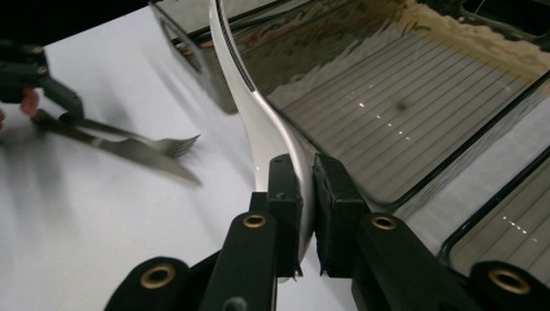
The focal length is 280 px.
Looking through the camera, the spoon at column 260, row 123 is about 12.5 cm away.
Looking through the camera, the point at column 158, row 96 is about 31.6 cm away.
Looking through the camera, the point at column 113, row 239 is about 22.0 cm away.
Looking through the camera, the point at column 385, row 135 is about 24.6 cm away.
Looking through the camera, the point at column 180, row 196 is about 23.5 cm away.
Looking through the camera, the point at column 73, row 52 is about 39.4 cm away.
